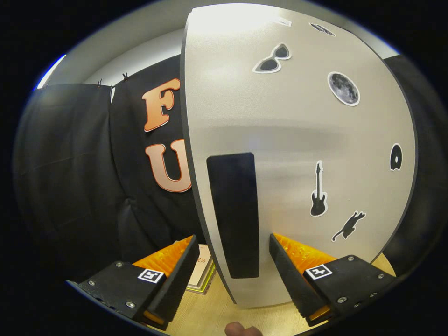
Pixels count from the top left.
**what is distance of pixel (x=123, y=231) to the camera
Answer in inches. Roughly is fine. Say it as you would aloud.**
Twenty-seven inches

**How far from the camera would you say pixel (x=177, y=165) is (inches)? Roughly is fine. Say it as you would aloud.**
Twenty-six inches

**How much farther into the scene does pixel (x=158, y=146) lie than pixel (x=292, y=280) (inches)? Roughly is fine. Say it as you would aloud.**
Twenty-four inches

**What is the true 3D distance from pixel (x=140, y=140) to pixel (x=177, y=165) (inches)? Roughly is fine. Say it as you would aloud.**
Eleven inches

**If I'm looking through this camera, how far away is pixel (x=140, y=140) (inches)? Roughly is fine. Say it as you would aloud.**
Twenty-eight inches

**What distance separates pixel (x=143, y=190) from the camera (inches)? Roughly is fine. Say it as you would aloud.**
Thirty inches

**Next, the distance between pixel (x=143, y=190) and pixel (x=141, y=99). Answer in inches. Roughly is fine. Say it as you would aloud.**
Twenty-three inches

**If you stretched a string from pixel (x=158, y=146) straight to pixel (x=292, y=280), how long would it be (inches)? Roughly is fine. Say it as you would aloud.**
Twenty-nine inches

